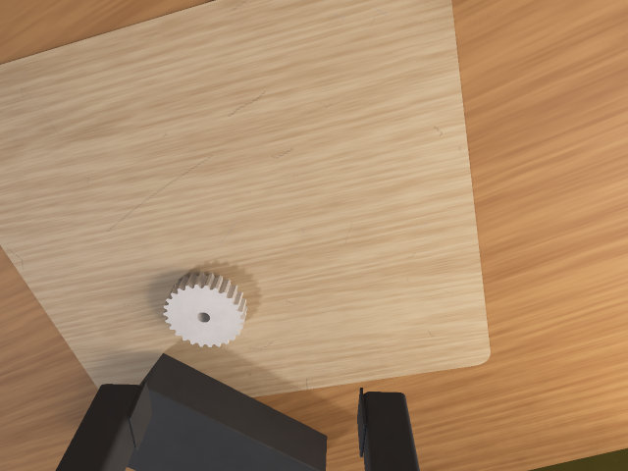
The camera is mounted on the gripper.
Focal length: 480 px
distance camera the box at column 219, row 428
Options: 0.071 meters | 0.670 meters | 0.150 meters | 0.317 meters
0.317 meters
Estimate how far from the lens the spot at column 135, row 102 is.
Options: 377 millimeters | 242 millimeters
242 millimeters
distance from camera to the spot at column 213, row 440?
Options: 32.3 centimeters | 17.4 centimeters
32.3 centimeters
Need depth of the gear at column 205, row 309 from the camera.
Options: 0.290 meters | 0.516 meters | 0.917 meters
0.290 meters
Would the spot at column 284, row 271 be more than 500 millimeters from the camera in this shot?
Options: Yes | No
No
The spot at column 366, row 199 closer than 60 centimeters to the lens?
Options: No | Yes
Yes
